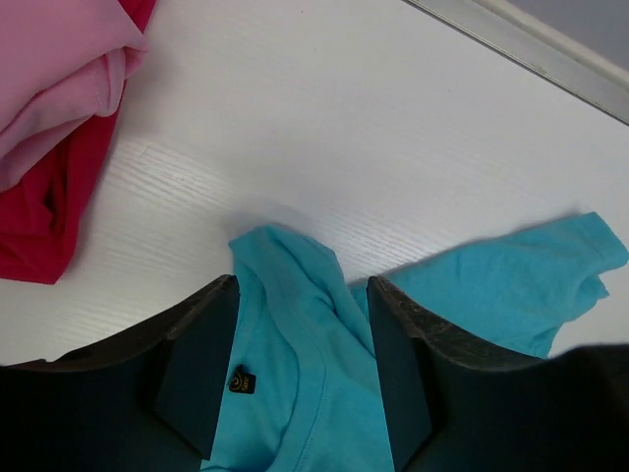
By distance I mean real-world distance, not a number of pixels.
How far apart, point to point, are the spot at (389, 117) and the spot at (241, 118)?
9.1 cm.
If you measured from the camera, would the spot at (389, 232) or the spot at (285, 283) be closer?
The spot at (285, 283).
What distance separates the spot at (389, 232) from the spot at (70, 75)?
18.5 cm.
